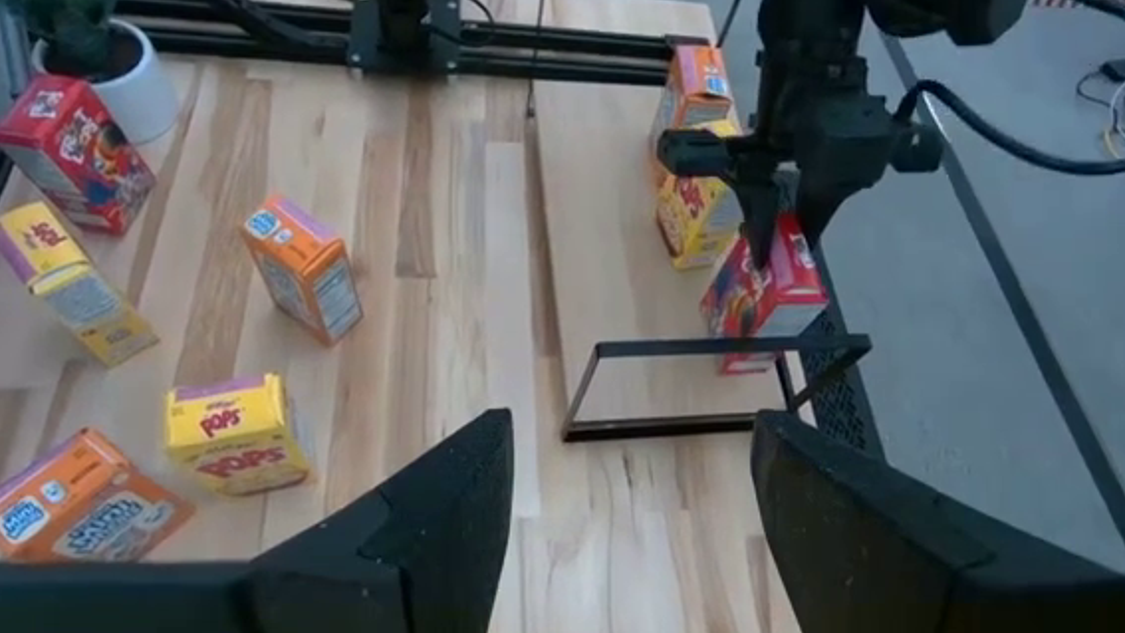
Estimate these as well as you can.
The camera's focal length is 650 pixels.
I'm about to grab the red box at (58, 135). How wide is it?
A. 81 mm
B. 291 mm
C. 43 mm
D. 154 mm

A. 81 mm

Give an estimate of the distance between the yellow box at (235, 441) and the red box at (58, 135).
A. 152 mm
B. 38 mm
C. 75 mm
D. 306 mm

D. 306 mm

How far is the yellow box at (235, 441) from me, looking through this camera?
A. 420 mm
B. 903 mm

A. 420 mm

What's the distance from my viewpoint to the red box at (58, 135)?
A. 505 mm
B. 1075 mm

A. 505 mm

